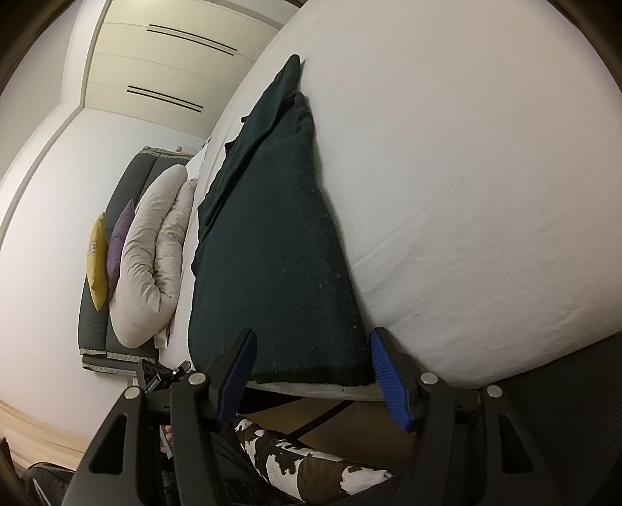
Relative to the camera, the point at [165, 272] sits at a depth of thirty-three inches.
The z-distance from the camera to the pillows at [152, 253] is thirty-four inches.
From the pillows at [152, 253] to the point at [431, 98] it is forty-two inches.
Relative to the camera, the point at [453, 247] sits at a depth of three inches.
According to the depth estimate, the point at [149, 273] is thirty-two inches from the camera.
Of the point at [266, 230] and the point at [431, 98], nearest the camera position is the point at [431, 98].
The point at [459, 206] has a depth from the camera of three inches.
